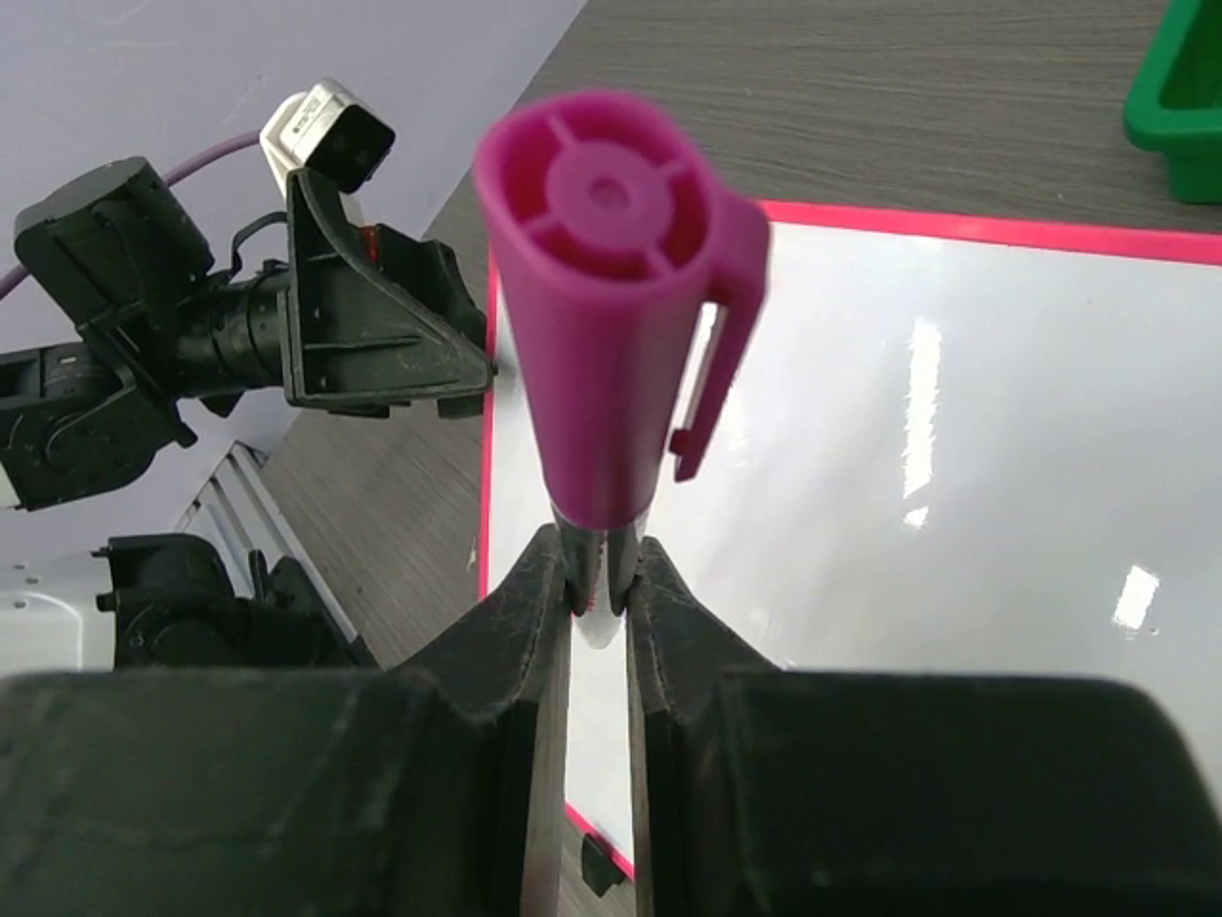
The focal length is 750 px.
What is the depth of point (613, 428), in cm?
6.3
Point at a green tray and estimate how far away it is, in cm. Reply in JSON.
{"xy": [1173, 109], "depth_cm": 29.9}
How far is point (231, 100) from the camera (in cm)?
62.2
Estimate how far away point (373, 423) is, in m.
0.631
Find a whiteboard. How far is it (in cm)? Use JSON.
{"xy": [961, 476], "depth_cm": 19.5}
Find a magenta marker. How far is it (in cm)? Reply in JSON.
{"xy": [617, 230], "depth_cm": 4.5}
